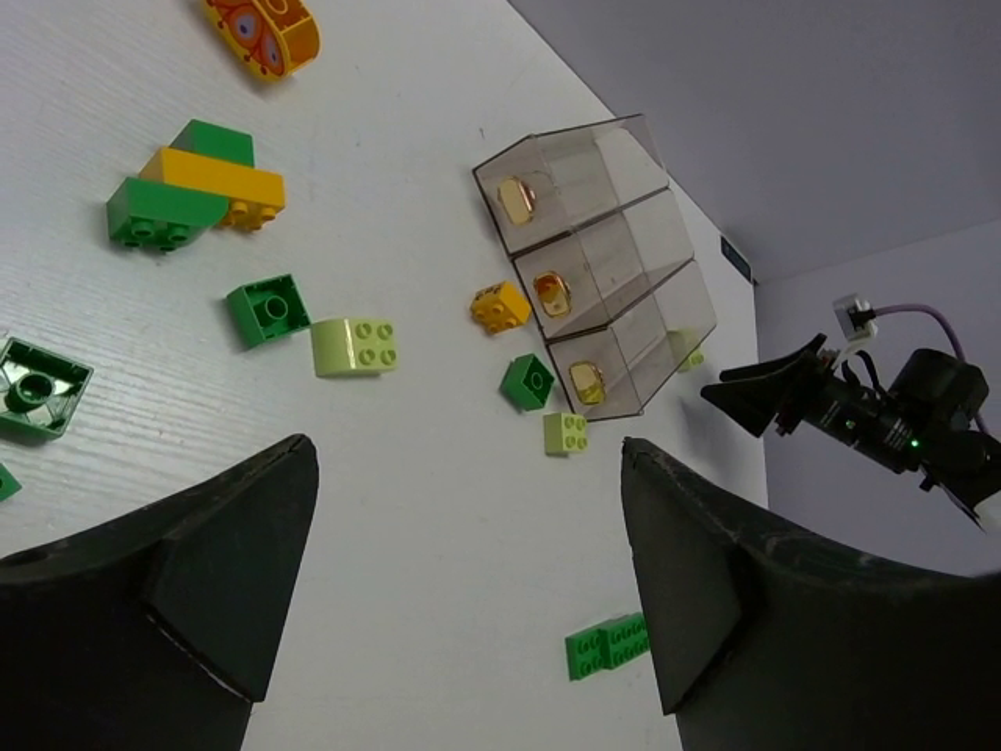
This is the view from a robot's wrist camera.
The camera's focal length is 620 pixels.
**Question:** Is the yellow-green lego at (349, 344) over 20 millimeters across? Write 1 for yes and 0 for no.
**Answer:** 1

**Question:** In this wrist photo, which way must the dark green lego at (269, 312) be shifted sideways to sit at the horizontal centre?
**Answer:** right

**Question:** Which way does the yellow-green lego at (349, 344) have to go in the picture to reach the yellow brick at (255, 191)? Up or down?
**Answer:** up

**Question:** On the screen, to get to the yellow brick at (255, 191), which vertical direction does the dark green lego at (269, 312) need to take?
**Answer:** up

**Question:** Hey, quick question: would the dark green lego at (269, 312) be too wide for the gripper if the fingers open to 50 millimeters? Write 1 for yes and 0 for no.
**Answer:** 0

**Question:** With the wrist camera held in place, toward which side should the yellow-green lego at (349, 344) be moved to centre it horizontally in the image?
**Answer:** right

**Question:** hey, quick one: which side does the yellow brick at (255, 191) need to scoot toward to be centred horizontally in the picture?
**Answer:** right

